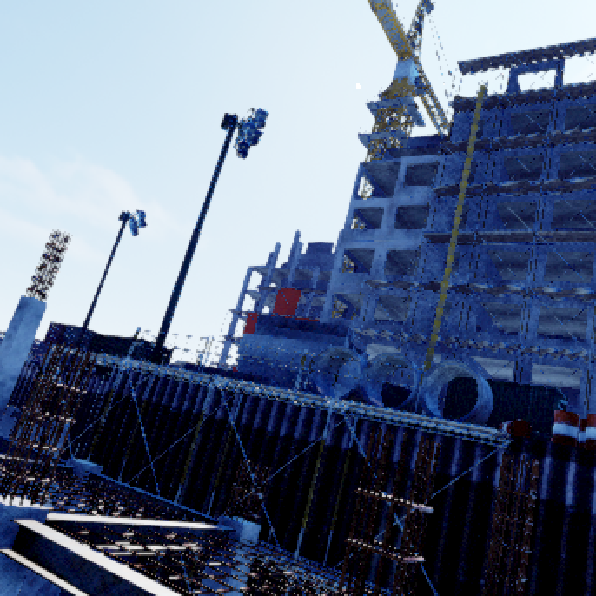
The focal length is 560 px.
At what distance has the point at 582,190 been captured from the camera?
38.7 metres

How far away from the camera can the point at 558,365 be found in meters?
35.5

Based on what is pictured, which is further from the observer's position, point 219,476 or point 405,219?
point 405,219

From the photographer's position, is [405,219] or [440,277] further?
[405,219]

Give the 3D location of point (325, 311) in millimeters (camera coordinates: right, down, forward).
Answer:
(2318, 1079, 45996)

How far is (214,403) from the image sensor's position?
59.0 feet

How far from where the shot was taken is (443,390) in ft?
127

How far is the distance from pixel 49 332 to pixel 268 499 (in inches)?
2031

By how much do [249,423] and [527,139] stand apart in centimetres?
3414

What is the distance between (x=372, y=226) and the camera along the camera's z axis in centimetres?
5242

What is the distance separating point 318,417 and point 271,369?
5.90 metres

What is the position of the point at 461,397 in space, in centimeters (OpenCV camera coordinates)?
(959, 575, 3281)

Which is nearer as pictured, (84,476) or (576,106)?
(84,476)

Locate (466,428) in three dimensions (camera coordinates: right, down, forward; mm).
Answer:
(3897, 2988, 12941)

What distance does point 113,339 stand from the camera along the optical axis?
119ft

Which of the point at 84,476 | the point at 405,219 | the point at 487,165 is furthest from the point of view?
the point at 405,219

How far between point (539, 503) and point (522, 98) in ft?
126

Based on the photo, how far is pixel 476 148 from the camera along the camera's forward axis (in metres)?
43.6

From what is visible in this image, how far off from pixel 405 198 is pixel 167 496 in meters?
34.5

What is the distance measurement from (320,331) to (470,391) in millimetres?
14697

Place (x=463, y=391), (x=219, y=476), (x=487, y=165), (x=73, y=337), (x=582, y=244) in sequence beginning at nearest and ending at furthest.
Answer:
(x=219, y=476)
(x=463, y=391)
(x=582, y=244)
(x=487, y=165)
(x=73, y=337)

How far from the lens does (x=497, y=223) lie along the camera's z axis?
44.0 metres

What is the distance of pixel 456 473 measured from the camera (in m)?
13.4
